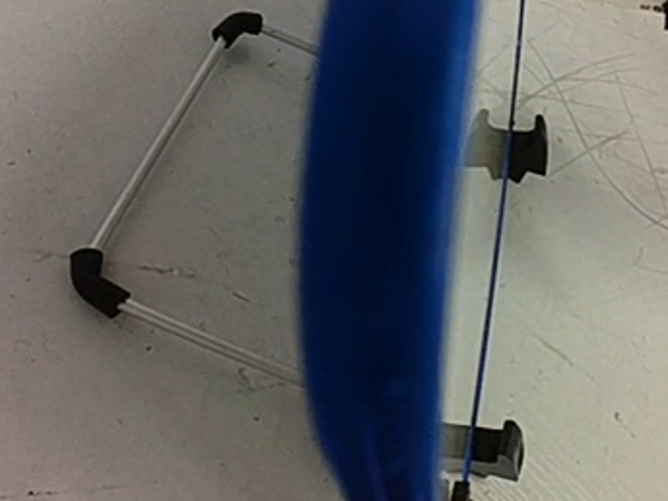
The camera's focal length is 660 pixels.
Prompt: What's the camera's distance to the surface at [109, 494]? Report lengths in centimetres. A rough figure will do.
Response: 19 centimetres.

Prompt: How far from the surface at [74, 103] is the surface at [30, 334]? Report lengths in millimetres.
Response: 98 millimetres.

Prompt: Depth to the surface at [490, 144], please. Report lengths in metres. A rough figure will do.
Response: 0.33 metres.

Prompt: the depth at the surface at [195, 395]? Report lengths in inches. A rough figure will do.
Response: 9 inches.

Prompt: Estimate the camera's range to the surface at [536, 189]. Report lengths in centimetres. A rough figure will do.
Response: 33 centimetres.

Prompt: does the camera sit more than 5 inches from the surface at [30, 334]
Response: Yes.

